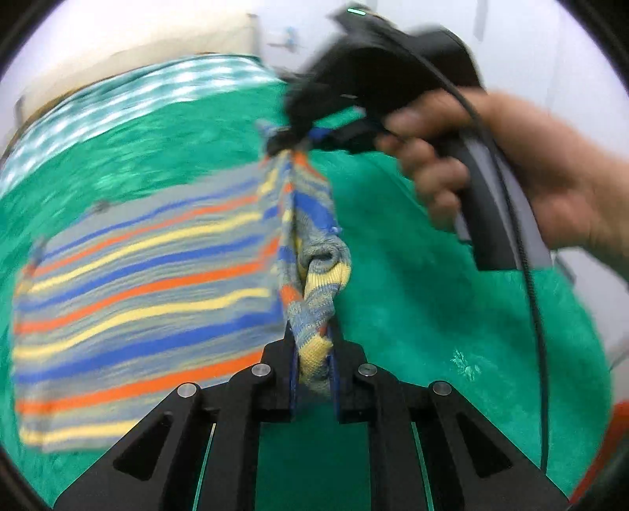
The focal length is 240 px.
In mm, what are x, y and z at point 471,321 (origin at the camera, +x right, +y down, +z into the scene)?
(141, 54, 171)

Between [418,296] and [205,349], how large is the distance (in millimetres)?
169

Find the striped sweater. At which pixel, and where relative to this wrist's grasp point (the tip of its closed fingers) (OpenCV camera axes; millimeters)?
[142,283], offset (-138, -15, 34)

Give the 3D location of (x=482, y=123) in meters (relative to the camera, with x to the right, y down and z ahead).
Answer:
(0.101, -0.080, 0.097)

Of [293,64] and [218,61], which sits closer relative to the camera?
[218,61]

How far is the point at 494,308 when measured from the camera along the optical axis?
0.18 meters

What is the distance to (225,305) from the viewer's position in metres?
0.16

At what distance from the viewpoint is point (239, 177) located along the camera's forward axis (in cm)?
27.0

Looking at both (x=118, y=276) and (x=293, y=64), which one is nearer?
(x=118, y=276)

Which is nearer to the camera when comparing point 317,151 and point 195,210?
point 195,210

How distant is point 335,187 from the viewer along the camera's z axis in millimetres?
281

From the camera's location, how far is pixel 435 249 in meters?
0.22

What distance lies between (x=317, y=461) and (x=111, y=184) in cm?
43.7

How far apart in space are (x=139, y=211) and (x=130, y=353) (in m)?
0.17

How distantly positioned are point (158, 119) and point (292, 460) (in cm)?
78.6

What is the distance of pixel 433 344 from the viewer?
16.0 cm

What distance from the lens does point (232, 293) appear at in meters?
0.17

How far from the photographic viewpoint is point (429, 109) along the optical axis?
0.352 ft
